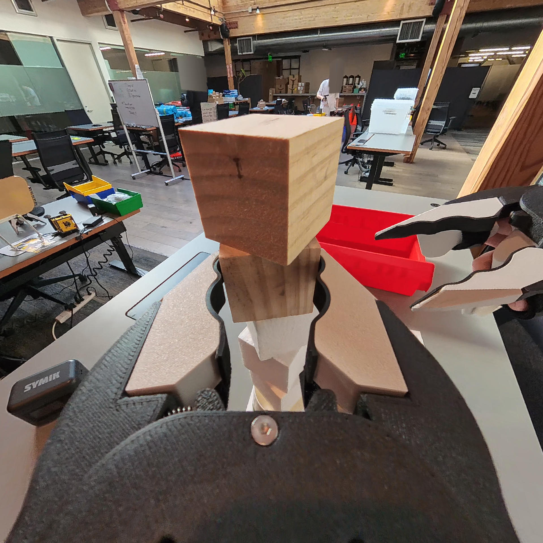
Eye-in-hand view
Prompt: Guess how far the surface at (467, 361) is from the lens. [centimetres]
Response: 38.7 centimetres.

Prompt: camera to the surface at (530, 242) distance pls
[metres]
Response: It's 0.190 metres away.

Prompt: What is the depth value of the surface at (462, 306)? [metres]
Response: Around 0.170 metres.

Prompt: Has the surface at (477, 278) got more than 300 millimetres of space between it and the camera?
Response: No.

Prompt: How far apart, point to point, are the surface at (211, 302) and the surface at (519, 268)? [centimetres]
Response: Estimated: 21.1 centimetres.

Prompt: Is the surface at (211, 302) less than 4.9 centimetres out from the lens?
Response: No.

